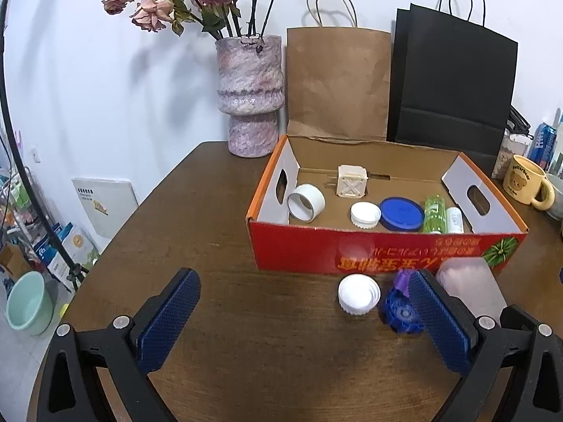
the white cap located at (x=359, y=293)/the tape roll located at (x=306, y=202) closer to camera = the white cap
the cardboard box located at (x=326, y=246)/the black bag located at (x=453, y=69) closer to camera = the cardboard box
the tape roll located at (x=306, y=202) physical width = 0.05 m
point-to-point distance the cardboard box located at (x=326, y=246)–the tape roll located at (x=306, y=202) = 0.10 m
